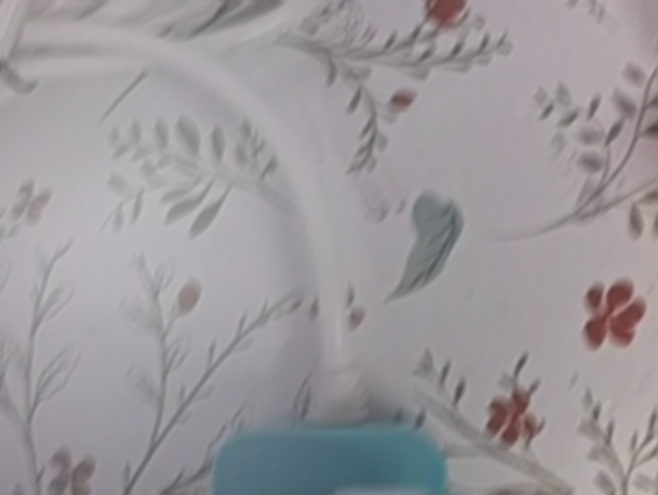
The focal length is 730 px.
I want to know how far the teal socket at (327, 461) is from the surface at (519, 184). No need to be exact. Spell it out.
eighty-five millimetres
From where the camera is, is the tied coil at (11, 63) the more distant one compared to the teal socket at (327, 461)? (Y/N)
Y
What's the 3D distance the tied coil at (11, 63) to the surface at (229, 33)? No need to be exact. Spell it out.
fifty-seven millimetres
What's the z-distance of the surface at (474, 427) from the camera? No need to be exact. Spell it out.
one hundred seventy-one millimetres
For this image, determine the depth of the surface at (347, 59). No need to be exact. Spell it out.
one hundred ninety-three millimetres
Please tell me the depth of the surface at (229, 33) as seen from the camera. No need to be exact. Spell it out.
one hundred eighty-one millimetres
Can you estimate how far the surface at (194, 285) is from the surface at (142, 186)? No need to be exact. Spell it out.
thirty-one millimetres
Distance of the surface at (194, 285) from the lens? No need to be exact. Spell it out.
one hundred eighty-six millimetres
